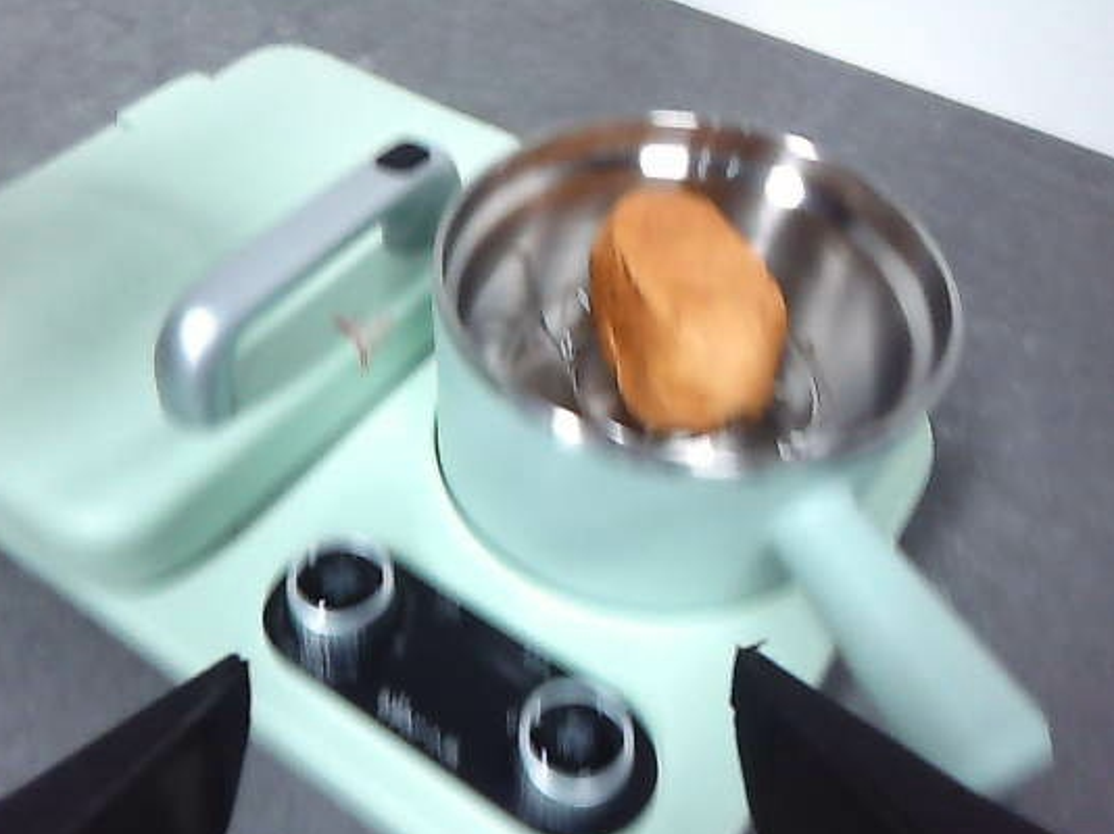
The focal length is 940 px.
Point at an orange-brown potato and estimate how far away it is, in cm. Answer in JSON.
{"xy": [689, 313], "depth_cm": 28.4}
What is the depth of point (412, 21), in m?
0.65
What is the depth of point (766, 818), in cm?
10.9
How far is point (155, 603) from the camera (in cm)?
30.3
